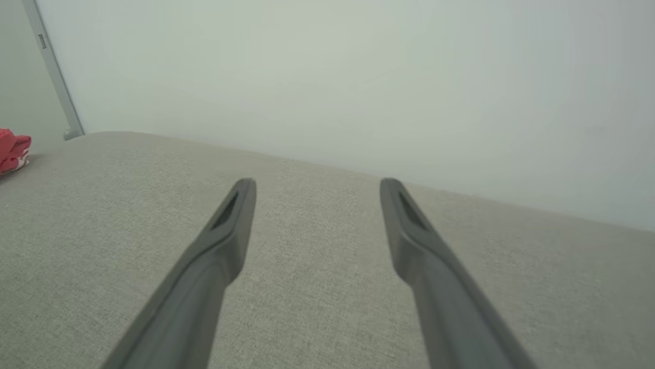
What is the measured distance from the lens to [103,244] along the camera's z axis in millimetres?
316

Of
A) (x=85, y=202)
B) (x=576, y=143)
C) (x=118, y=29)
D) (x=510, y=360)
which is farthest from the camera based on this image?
(x=118, y=29)

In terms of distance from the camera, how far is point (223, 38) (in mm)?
612

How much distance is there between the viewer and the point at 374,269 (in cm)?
29.8

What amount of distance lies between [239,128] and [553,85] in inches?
23.21

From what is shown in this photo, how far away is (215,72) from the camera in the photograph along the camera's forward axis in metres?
0.657

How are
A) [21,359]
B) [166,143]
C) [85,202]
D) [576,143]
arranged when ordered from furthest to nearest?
1. [166,143]
2. [576,143]
3. [85,202]
4. [21,359]

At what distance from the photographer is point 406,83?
0.535 metres

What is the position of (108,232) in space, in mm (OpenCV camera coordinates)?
(-238, 53, 331)

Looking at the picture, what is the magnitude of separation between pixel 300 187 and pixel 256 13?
366mm

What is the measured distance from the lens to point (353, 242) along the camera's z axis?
0.329m

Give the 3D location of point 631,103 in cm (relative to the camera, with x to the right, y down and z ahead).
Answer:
(43.5, -11.5, 44.1)

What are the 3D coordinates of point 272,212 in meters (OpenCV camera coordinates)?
(-0.065, 0.032, 0.368)

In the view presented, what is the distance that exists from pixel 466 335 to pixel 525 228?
362 mm

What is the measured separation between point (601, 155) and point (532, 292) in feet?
1.137

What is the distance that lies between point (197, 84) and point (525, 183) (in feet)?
2.254

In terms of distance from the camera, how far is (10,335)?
9.24 inches

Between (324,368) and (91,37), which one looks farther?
(91,37)

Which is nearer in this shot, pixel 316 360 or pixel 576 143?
pixel 316 360

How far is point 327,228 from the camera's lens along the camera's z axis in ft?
1.135

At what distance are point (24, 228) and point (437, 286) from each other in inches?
18.03

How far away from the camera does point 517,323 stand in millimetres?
255

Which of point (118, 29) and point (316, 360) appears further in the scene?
point (118, 29)
